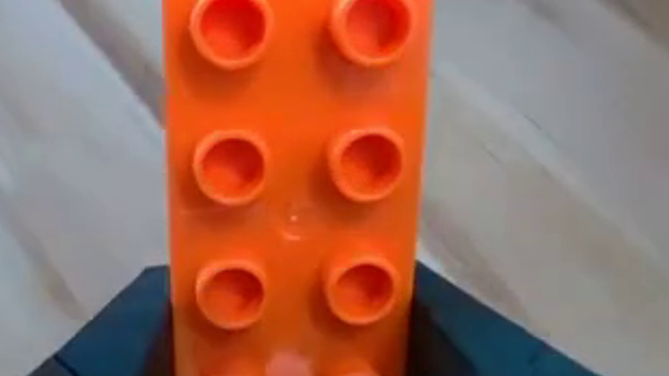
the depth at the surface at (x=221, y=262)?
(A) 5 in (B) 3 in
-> (B)
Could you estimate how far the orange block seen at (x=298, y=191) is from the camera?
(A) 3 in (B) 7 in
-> (A)
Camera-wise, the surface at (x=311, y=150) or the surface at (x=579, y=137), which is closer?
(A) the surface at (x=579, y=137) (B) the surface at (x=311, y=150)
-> (B)
